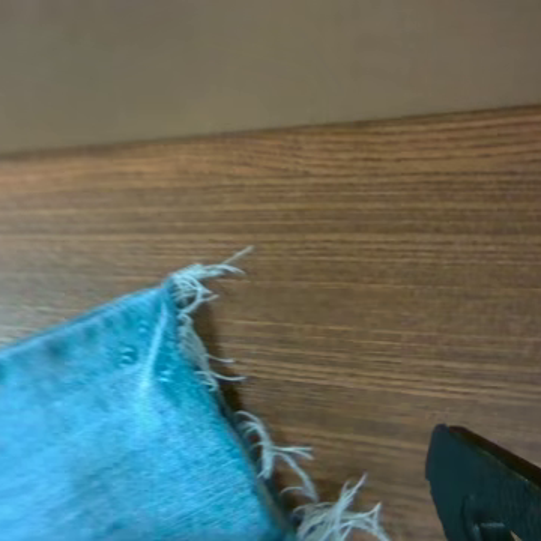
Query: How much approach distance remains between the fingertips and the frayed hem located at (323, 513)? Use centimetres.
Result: 3.6
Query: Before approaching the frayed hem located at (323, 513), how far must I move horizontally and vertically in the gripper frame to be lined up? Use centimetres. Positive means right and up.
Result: (3.8, -6.2)
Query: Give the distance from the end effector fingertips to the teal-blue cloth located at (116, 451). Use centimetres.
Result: 8.8
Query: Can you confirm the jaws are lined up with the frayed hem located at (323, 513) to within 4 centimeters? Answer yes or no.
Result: No
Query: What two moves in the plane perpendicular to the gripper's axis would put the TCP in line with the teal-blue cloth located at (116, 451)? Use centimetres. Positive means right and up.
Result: (-3.1, -5.9)
